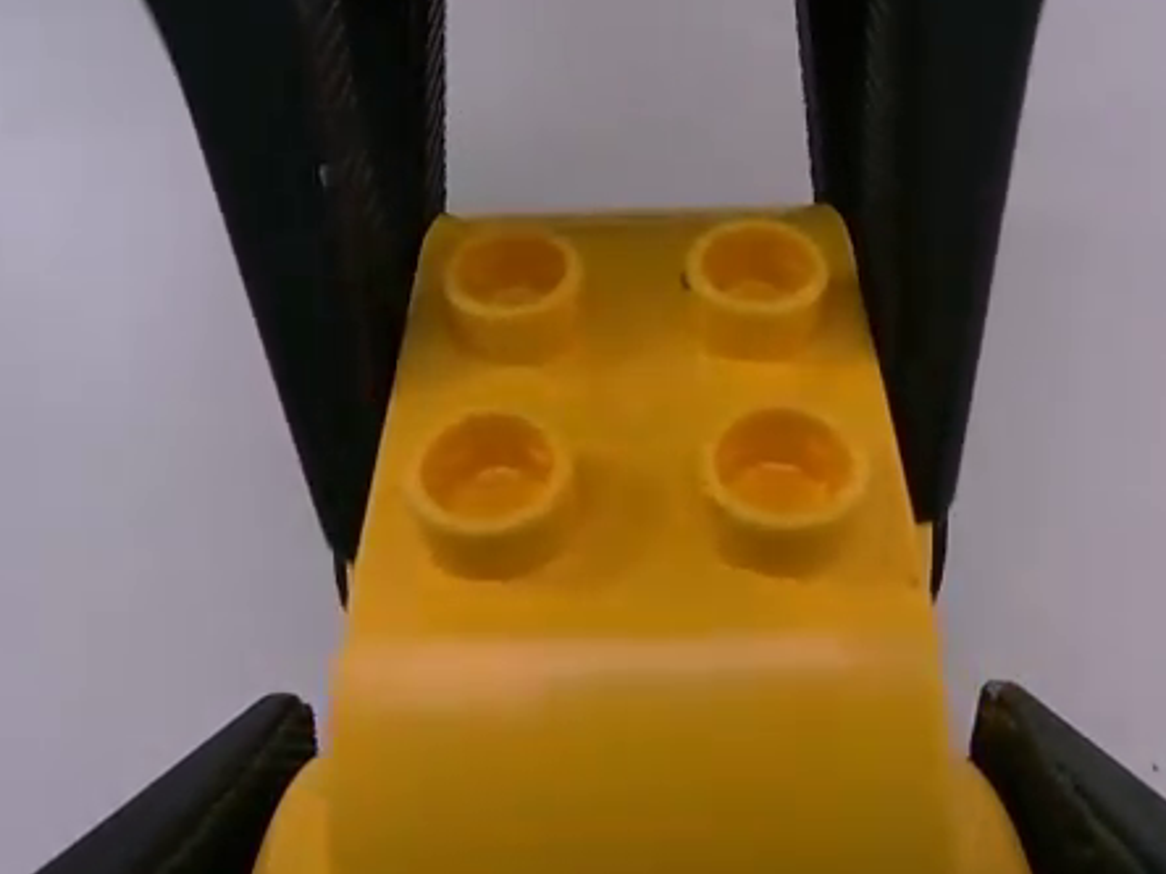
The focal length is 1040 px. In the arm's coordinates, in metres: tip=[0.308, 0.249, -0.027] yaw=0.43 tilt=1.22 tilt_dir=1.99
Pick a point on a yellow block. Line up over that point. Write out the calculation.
Yellow block: at (642, 741)
Going straight down, the gripper lands at: (638, 749)
Error right in the image ≈ 0.000 m
Error up in the image ≈ -0.017 m
Image right, in the arm's axes = (cos(yaw), sin(yaw)) = (cos(0.43), sin(0.43)) = (0.909, 0.417)
Image up, in the arm's axes = (-sin(yaw), cos(yaw)) = (-0.417, 0.909)
Move = error right × image right + error up × image up = 0.000 × (0.909, 0.417) + (-0.017) × (-0.417, 0.909) = (0.007, -0.015) m
Goal = tip + move = (0.308, 0.249) + (0.007, -0.015) = (0.315, 0.234) m
Distance to move = √(0.007² + (-0.015)²) = 0.017 m
Lined up already (within 0.02 m)? 0.017 < 0.02, so yes
